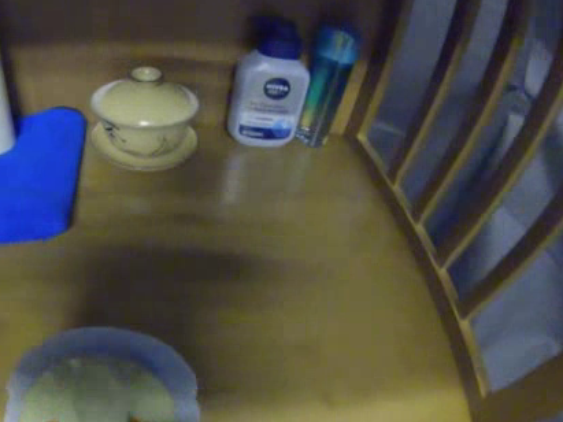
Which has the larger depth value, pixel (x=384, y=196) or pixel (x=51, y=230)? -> pixel (x=384, y=196)
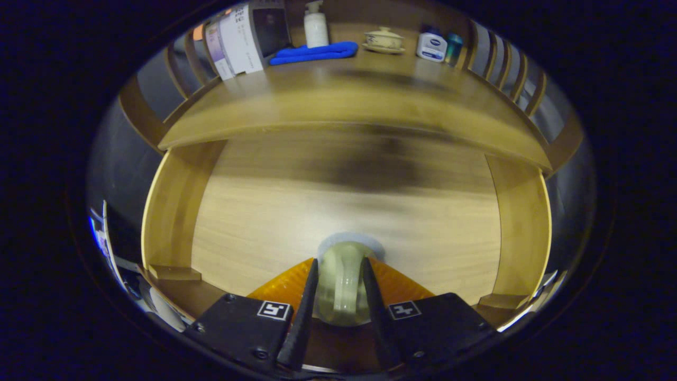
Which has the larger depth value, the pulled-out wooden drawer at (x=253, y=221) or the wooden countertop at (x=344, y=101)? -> pulled-out wooden drawer
